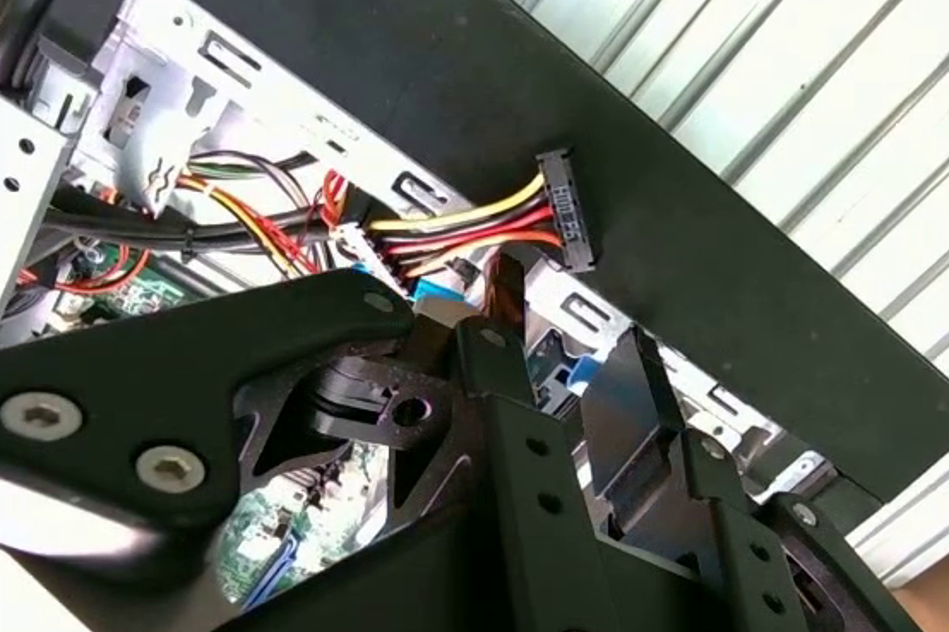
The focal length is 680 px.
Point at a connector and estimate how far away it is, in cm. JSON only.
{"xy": [569, 220], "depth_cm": 13.1}
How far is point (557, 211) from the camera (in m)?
0.130
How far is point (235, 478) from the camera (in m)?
0.069
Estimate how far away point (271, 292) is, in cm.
9.7
